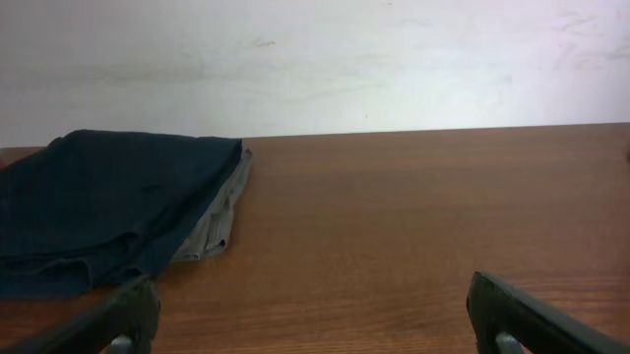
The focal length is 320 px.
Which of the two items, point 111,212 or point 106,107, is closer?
point 111,212

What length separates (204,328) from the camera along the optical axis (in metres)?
0.271

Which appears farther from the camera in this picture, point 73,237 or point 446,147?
point 446,147

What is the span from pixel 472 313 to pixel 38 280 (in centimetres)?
38.5

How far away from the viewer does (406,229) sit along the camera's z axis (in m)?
0.378

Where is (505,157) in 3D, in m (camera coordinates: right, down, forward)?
(0.315, -0.034, 0.529)

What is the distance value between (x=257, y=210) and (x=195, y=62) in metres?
0.296

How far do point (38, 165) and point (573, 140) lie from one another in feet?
2.822

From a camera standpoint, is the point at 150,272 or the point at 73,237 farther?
the point at 73,237

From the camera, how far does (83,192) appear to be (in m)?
0.392

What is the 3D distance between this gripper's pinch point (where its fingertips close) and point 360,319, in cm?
20.6

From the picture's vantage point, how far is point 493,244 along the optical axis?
0.354 metres

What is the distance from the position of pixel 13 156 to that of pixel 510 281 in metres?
0.778

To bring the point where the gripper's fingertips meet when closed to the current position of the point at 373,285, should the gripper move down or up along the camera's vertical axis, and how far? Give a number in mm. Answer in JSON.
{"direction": "down", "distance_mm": 70}

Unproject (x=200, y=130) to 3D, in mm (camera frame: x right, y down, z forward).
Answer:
(-218, -90, 600)

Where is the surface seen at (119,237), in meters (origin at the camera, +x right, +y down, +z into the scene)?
(-0.218, 0.066, 0.352)

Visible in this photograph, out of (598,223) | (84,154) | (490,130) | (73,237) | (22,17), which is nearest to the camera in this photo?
(73,237)

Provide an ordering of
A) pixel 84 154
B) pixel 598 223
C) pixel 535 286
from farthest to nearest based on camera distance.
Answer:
pixel 84 154 → pixel 598 223 → pixel 535 286

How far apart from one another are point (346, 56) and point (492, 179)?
0.308 meters

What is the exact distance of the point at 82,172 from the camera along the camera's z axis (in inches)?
16.28

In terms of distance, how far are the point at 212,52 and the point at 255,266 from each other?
0.379 m

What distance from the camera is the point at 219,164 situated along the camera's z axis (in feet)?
1.392

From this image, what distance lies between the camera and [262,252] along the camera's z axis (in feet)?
1.148

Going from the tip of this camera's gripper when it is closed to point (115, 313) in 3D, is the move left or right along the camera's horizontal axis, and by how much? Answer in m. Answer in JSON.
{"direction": "left", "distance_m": 0.047}

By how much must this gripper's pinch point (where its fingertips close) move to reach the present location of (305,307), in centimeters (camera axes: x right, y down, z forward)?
(-0.9, 8.3, 19.3)

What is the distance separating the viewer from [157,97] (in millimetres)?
562

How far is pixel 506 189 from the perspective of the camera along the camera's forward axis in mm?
450
